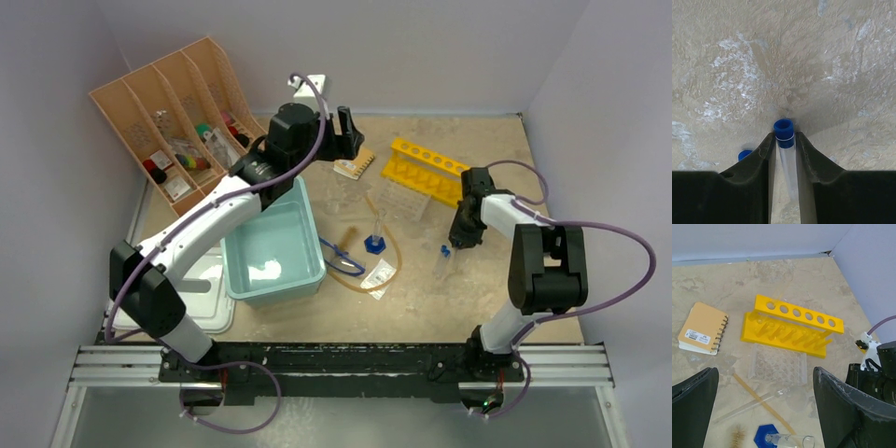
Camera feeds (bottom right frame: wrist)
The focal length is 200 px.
1. Please say if the amber tubing seen at [761, 402] is on the left or right of the tool.
left
2. If the gripper were to line up with the spiral notebook seen at [702, 327], would it shift left or right?
left
3. Am I, at my fingertips, closer than 0.5m to the brush seen at [738, 436]?
yes
4. Robot, how far forward along the approach axis is the amber tubing seen at [761, 402] from your fingertips, in m? Leave out the unit.
0.112
5. How far does the hand have to reach forward to get level with the spiral notebook seen at [702, 327], in m? Leave out the unit.
0.232
